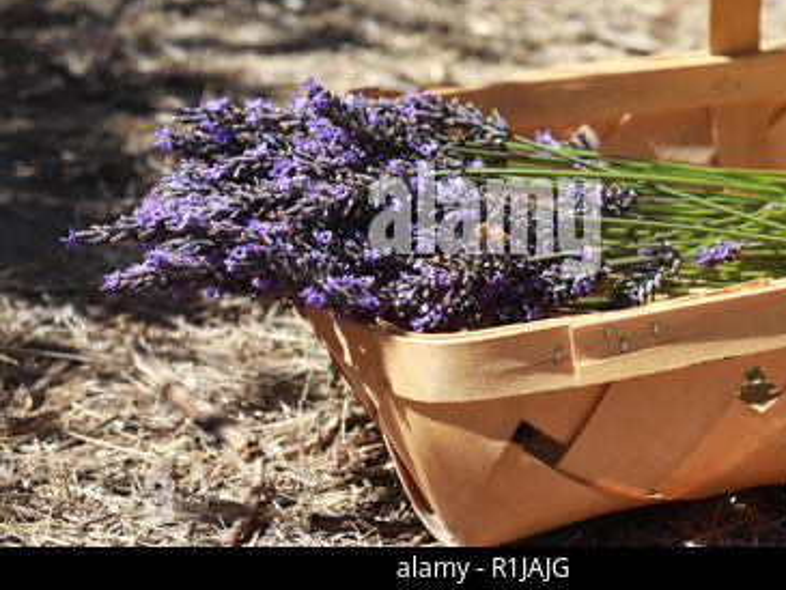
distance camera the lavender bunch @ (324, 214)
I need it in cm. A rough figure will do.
Roughly 79 cm

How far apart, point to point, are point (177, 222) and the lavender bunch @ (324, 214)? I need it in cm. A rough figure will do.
Roughly 6 cm

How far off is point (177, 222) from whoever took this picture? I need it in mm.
Roughly 779 mm

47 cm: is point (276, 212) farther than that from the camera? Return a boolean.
True

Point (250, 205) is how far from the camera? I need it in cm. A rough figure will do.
Roughly 80 cm

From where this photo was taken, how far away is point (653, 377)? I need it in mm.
Roughly 795 mm

